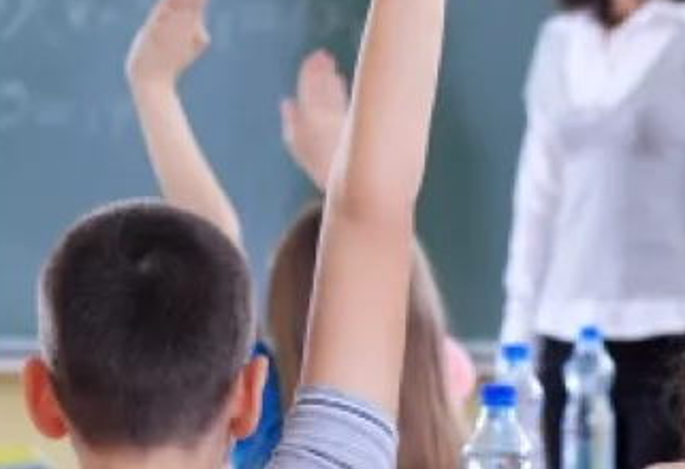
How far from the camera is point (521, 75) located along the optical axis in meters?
5.09

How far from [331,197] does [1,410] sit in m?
3.41

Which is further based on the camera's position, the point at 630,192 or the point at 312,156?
the point at 630,192

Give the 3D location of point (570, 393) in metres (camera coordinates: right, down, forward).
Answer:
(0.49, 0.34, 4.43)

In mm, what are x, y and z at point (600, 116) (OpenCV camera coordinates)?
(578, -266, 4636)

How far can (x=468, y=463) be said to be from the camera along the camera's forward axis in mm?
2846

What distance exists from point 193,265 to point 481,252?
344cm

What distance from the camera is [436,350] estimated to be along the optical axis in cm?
293

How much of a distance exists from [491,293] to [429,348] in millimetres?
2169

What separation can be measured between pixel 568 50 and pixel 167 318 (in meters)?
3.23

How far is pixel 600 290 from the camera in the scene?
15.3 feet

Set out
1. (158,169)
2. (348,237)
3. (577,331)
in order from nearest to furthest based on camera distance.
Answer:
1. (348,237)
2. (158,169)
3. (577,331)

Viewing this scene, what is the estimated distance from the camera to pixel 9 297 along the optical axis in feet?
16.1

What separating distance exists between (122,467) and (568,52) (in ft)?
10.7

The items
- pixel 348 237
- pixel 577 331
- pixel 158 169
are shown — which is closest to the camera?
pixel 348 237

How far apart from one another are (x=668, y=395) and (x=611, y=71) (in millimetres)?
828

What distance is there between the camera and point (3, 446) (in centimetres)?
494

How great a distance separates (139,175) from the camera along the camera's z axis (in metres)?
4.93

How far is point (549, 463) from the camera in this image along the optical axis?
179 inches

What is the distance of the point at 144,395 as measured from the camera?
1619 mm

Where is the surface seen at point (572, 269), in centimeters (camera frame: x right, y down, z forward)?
(52, 8, 469)

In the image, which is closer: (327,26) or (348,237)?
(348,237)
